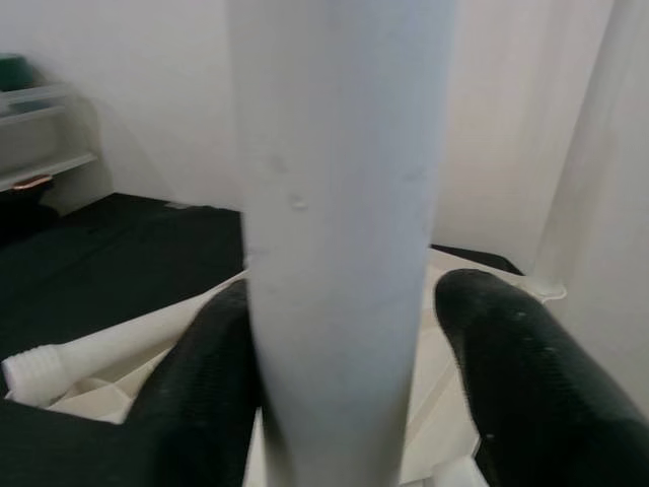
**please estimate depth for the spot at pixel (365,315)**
Approximately 6.6 centimeters.

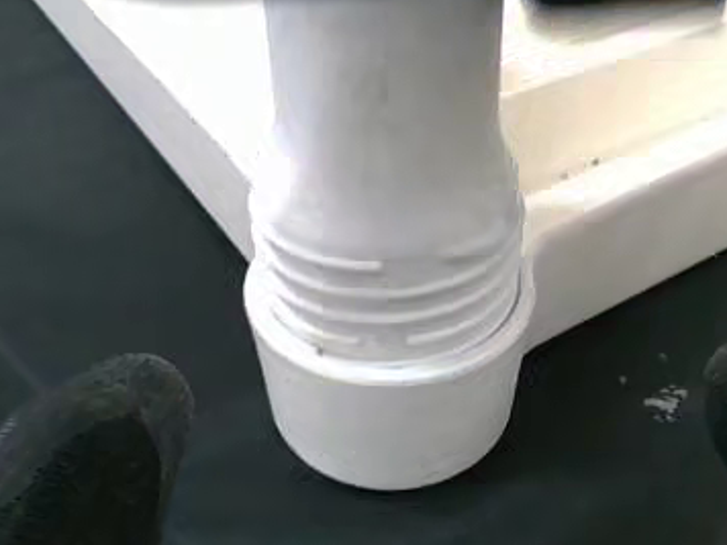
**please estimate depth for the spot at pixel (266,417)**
Approximately 19.1 centimeters.

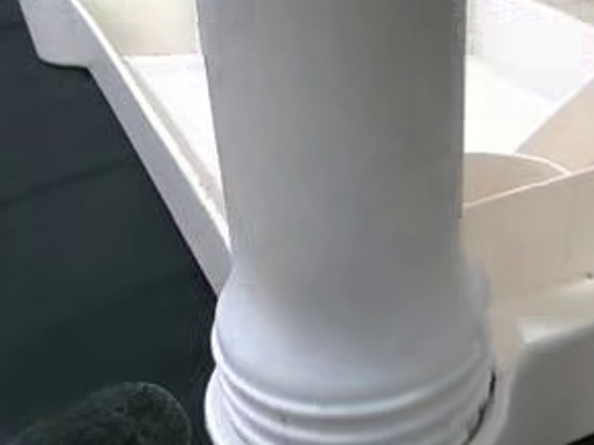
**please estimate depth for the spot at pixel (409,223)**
Approximately 11.7 centimeters.

